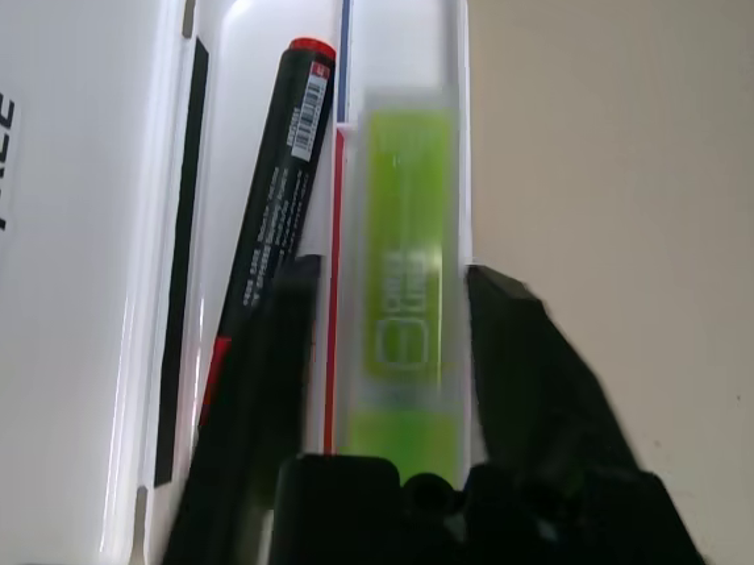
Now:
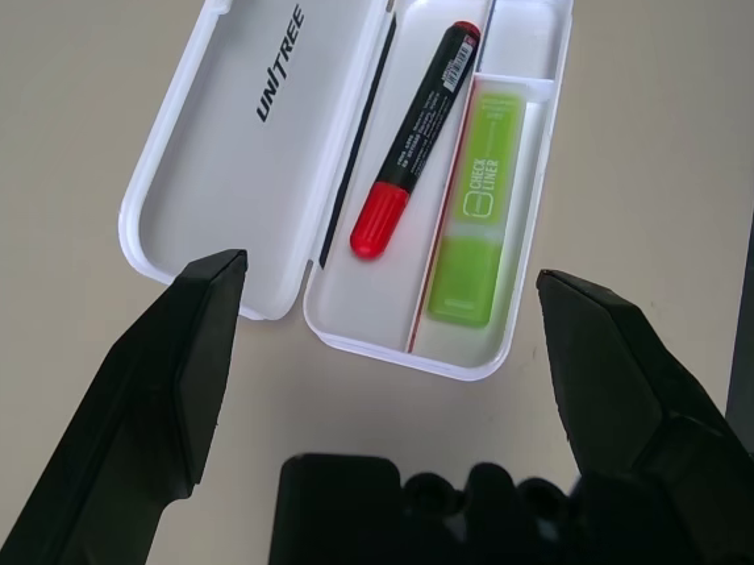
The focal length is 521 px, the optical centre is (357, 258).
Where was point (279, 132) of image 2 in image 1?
[16, 328]
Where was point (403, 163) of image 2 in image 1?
[252, 301]
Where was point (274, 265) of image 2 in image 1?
[76, 531]
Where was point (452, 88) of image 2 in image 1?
[306, 155]
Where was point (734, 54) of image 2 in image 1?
[718, 24]
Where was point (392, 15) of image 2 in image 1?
[195, 42]
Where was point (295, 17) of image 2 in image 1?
out of view
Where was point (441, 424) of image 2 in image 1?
out of view
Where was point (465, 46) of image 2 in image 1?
[314, 81]
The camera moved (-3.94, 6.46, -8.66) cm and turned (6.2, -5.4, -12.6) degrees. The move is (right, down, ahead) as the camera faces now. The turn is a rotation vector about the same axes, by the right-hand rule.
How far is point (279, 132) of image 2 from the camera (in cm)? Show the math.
Same point in image 1: (16, 328)
Lens distortion: small
With the camera's turn undone = (16, 328) rotated by (-6.2, 5.4, 12.6) degrees = (66, 312)
Shift in x = 66 - 279 = -213 px
Pixels from centre = 66 - 357 = -291 px
Depth = (focal length · move right - pixels from centre · move ahead) / shift = (521 · (-3.94) - (-291) · (-8.66)) / (-213) = (-2052.74 - 2520.06) / (-213) = -4572.8 / (-213) = 21.5 cm
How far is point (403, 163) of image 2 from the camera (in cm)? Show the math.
Same point in image 1: (252, 301)
Lens distortion: small
With the camera's turn undone = (252, 301) rotated by (-6.2, 5.4, 12.6) degrees = (288, 338)
Shift in y = 338 - 163 = 175 px
Pixels from centre = 338 - 258 = 80 px
Depth = (focal length · move down - pixels from centre · move ahead) / shift = (521 · 6.46 - 80 · (-8.66)) / 175 = (3365.66 - (-692.8)) / 175 = 4058.46 / 175 = 23.2 cm
